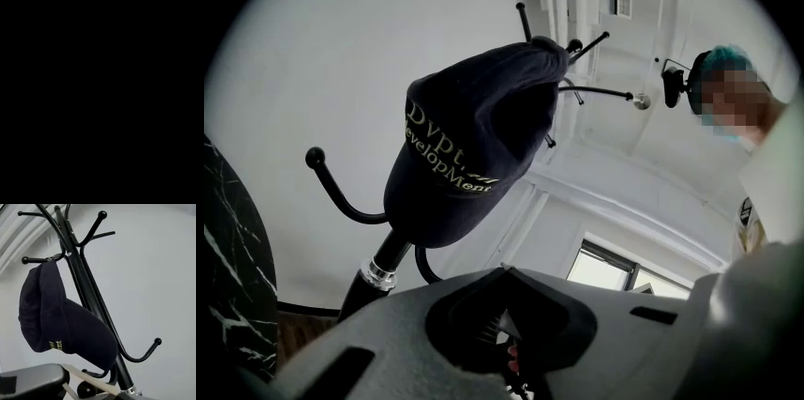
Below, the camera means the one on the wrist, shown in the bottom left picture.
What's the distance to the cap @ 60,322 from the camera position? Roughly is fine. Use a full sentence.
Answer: The distance from the camera to the cap @ 60,322 comes out to 18 centimetres.
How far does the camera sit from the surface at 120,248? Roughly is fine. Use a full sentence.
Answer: From the viewpoint of this photo, the surface at 120,248 is 103 centimetres away.
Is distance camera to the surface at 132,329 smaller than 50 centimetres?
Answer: No
